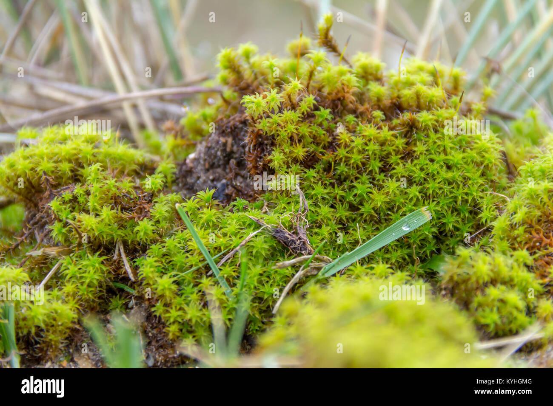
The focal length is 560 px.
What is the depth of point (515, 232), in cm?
14.6
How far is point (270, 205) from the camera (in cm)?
16.0
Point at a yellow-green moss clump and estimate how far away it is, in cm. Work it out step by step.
Position in the image: (372, 330)
Endpoints: (276, 323), (475, 338)
Size in the image = √((475 - 276)² + (338 - 323)²) = 200 px
Actual size ≈ 4.2 cm
Depth = focal length × actual size / size in the image = 560 × 4.2 / 200 = 11.8 cm
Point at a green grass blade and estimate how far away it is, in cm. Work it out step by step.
Position in the image: (377, 241)
Endpoints: (317, 277), (429, 212)
Size in the image = √((429 - 317)² + (277 - 212)²) = 129 px
Actual size ≈ 3.5 cm
Depth = focal length × actual size / size in the image = 560 × 3.5 / 129 = 15.2 cm
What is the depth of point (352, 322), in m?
0.12
